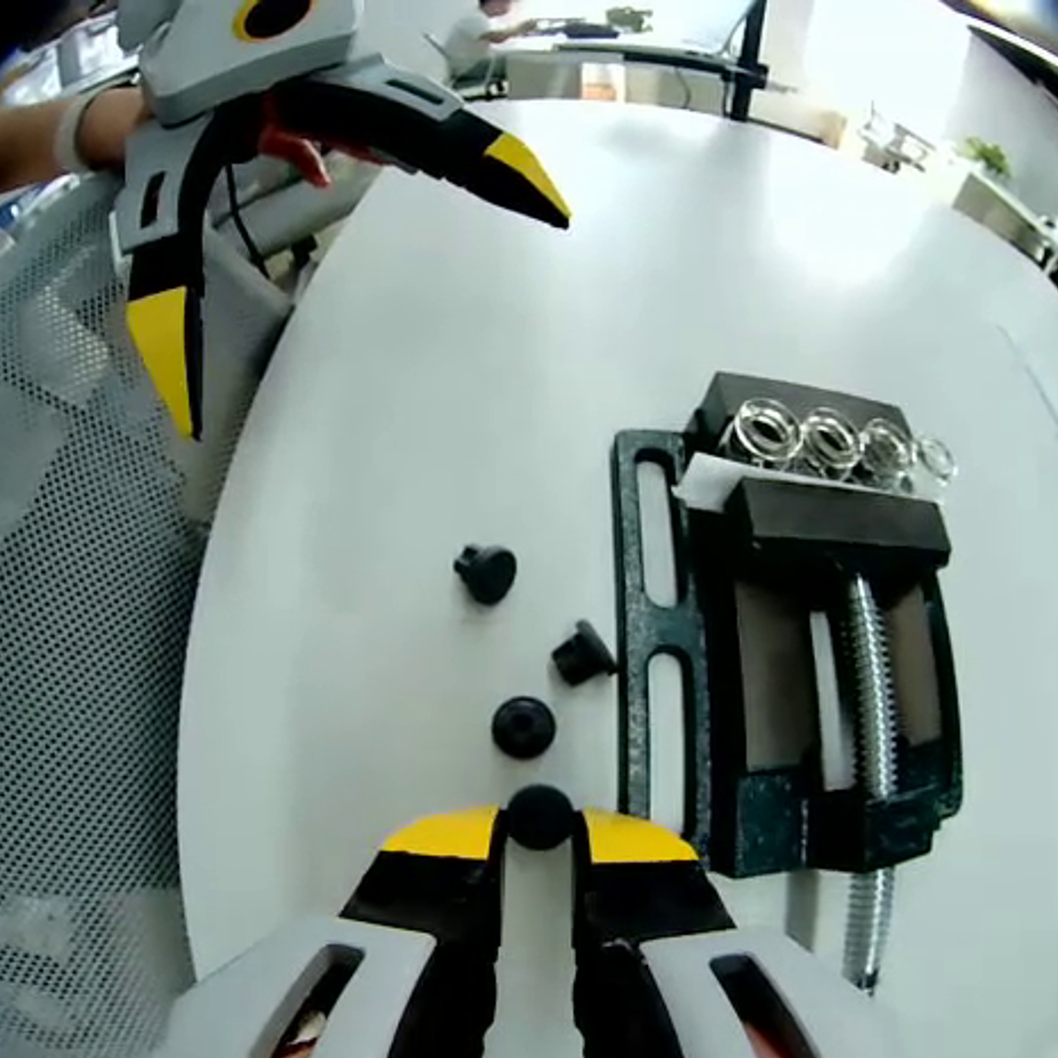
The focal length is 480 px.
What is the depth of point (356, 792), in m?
0.13
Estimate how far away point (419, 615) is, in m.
0.15
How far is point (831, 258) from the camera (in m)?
0.24
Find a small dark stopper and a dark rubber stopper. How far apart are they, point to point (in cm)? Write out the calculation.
Small dark stopper: pixel (524, 726), depth ≈ 13.5 cm
Dark rubber stopper: pixel (540, 813), depth ≈ 11.9 cm
Offset across the image ≈ 2.1 cm
Depth offset = 13.5 − 11.9 = 1.6 cm
Total distance = √(offset across the image² + depth offset²) = √(2.1² + 1.6²) = 2.6 cm
